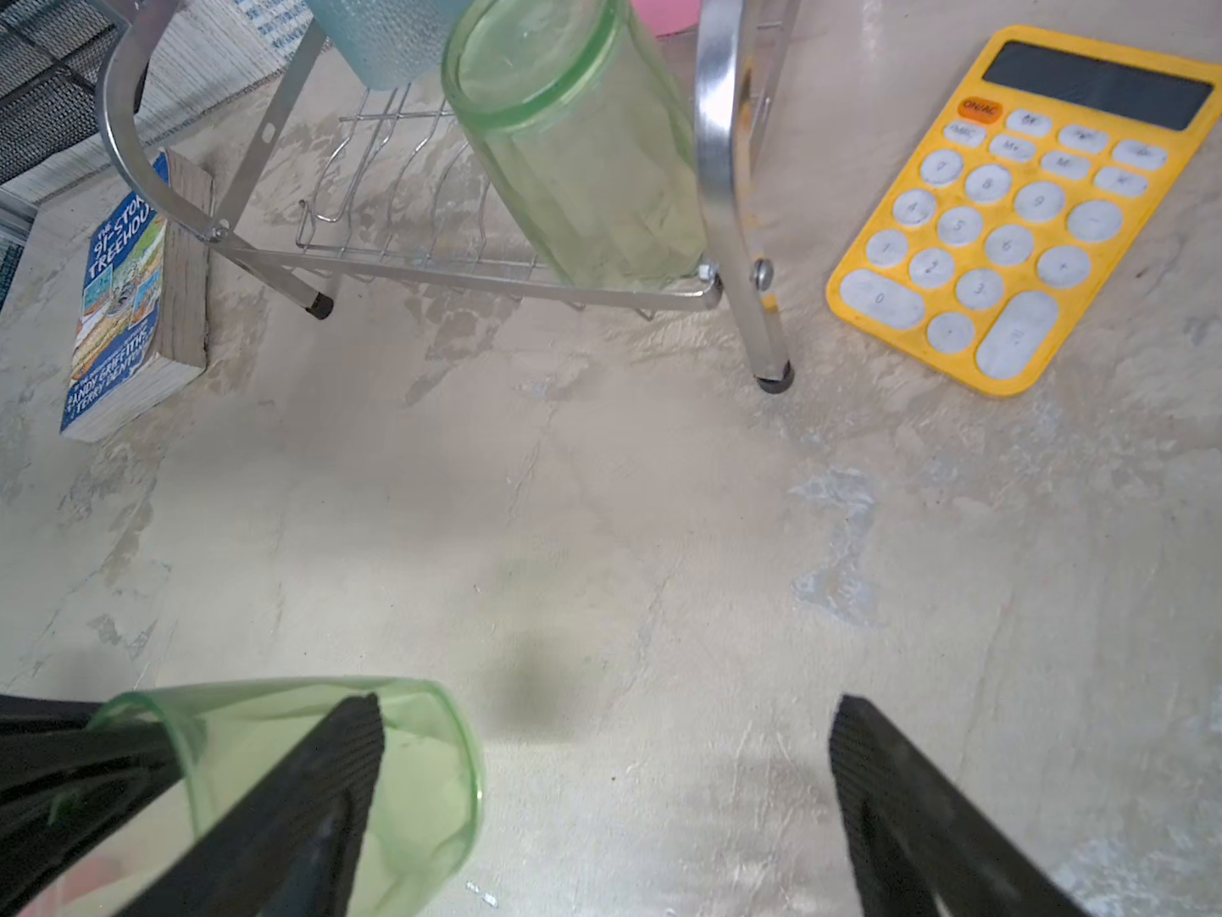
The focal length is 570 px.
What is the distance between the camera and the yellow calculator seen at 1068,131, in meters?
The camera is 0.226 m from the yellow calculator seen at 1068,131.

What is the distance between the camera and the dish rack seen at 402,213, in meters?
The camera is 0.398 m from the dish rack seen at 402,213.

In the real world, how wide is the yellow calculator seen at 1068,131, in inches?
About 3.5 in across.

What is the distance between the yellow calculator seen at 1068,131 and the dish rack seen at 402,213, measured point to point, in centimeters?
Roughly 36.8 cm in a straight line.

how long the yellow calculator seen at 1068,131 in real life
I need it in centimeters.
Roughly 14.2 cm.

